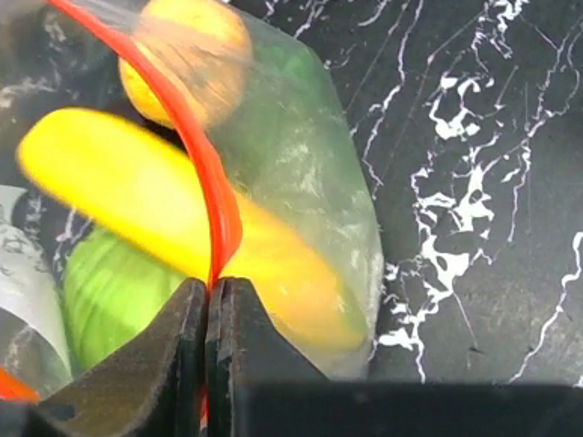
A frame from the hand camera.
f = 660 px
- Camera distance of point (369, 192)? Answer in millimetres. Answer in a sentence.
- The z-distance from the camera to point (369, 192) is 399 mm.
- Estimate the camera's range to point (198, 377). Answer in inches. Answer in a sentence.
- Seen from the camera, point (198, 377) lies at a depth of 4.9 in.
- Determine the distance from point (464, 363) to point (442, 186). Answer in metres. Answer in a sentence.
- Taking depth into account, point (464, 363) and point (442, 186) are 0.102 m apart.
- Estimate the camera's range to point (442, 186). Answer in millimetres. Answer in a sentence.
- The camera is separated from point (442, 186) by 390 mm.
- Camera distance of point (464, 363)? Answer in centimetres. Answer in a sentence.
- The camera sees point (464, 363) at a depth of 36.2 cm.
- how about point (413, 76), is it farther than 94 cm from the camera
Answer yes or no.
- No.
